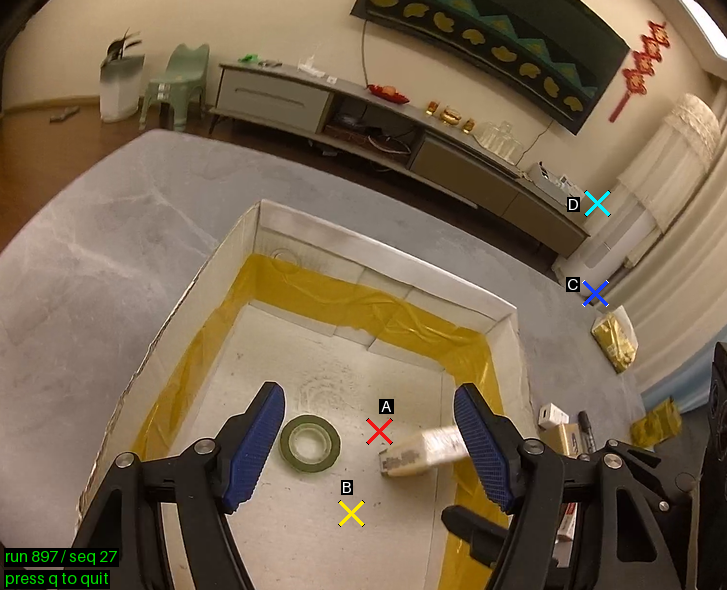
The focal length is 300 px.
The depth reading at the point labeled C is 1690 mm.
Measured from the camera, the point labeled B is 190 mm away.
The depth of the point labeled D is 1600 mm.
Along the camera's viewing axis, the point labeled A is 246 mm out.
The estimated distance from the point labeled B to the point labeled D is 2376 mm.
